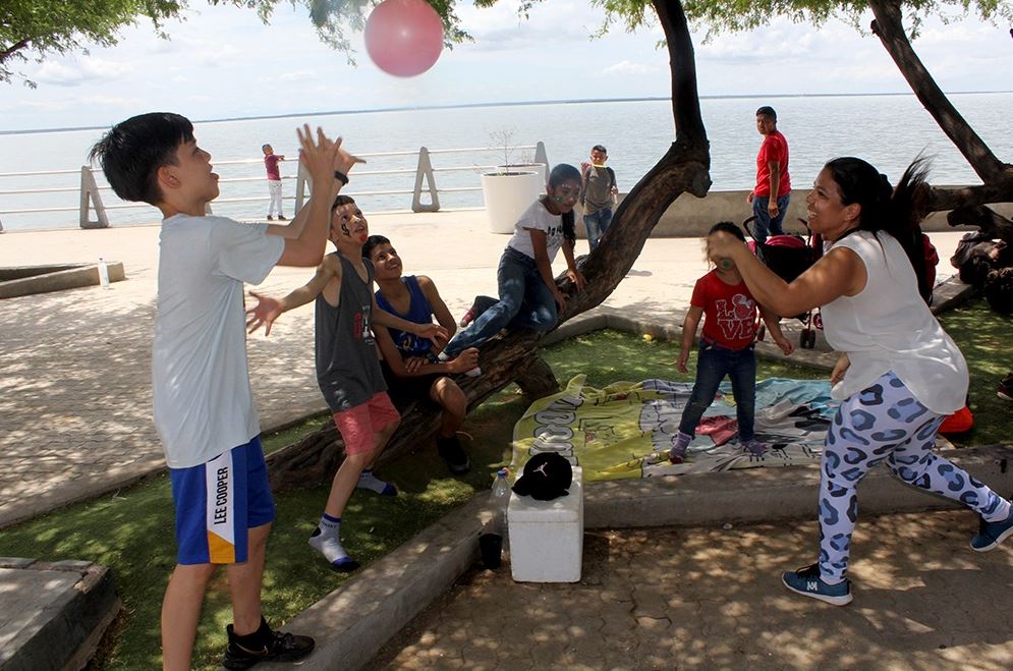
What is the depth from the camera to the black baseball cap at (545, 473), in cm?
411.7
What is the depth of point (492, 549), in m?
4.242
